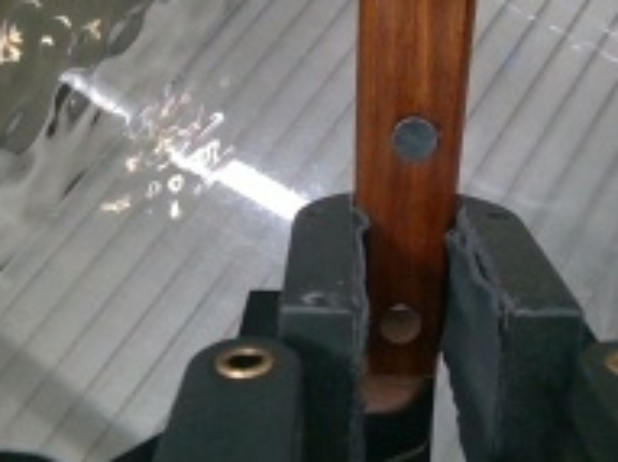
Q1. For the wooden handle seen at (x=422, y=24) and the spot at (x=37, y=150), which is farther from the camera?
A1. It's the spot at (x=37, y=150).

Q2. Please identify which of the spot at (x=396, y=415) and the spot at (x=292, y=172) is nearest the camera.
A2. The closer one is the spot at (x=396, y=415).

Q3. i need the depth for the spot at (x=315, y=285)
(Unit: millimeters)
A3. Somewhere near 78 mm.

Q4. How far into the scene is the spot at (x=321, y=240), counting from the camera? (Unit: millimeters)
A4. It's 87 mm away.

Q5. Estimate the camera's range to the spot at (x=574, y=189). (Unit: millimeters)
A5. About 190 mm from the camera.

